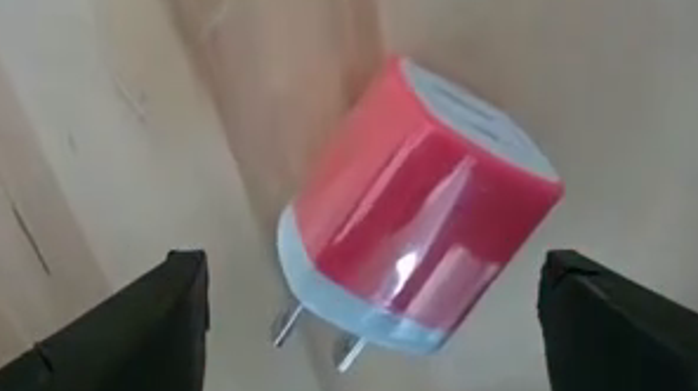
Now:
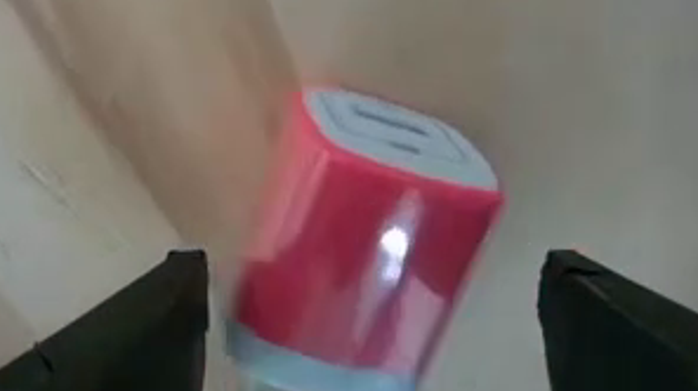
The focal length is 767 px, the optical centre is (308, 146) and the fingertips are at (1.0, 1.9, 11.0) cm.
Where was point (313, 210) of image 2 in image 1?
[398, 169]
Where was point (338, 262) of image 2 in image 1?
[409, 217]
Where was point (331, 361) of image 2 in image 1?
[376, 304]
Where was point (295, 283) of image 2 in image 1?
[365, 230]
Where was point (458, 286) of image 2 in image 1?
[509, 259]
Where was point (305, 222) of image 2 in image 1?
[387, 178]
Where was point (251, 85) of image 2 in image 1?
[338, 42]
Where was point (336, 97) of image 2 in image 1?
[419, 71]
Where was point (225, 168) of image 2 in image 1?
[296, 113]
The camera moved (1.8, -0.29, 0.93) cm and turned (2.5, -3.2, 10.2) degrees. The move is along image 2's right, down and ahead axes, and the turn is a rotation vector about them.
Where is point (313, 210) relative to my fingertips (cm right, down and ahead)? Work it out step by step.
In image 1: (398, 169)
Lens distortion: small
With the camera's turn undone = (398, 169) rotated by (-2.5, 3.2, -10.2) degrees = (447, 182)
Parallax in x = 447 - 313 = 134 px
Pixels from centre = 447 - 308 = 139 px
Depth = (focal length × move right - pixels from centre × move ahead) / parallax = (767 × 1.8 - 139 × 0.93) / 134 = (1380.6 - 129.27) / 134 = 1251.33 / 134 = 9.3 cm
Right of the camera = (x - centre x) × depth / focal length = (313 - 308) × 9.3 / 767 = 0.1 cm
Down from the camera = (y - centre y) × depth / focal length = (210 - 146) × 9.3 / 767 = 0.8 cm
Offset = (right, down, depth) - fingertips = (0.1, 0.8, 9.3) - (1.0, 1.9, 11.0) = (-0.9, -1.1, -1.7) cm
Between the fingers? maybe
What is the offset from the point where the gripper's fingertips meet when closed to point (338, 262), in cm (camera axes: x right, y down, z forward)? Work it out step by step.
In image 1: (409, 217)
Lens distortion: small
With the camera's turn undone = (409, 217) rotated by (-2.5, 3.2, -10.2) degrees = (467, 228)
Parallax in x = 467 - 338 = 129 px
Pixels from centre = 467 - 308 = 159 px
Depth = (focal length × move right - pixels from centre × move ahead) / parallax = (767 × 1.8 - 159 × 0.93) / 129 = (1380.6 - 147.87) / 129 = 1232.73 / 129 = 9.6 cm
Right of the camera = (x - centre x) × depth / focal length = (338 - 308) × 9.6 / 767 = 0.4 cm
Down from the camera = (y - centre y) × depth / focal length = (262 - 146) × 9.6 / 767 = 1.5 cm
Offset = (right, down, depth) - fingertips = (0.4, 1.5, 9.6) - (1.0, 1.9, 11.0) = (-0.6, -0.4, -1.4) cm
Between the fingers? yes
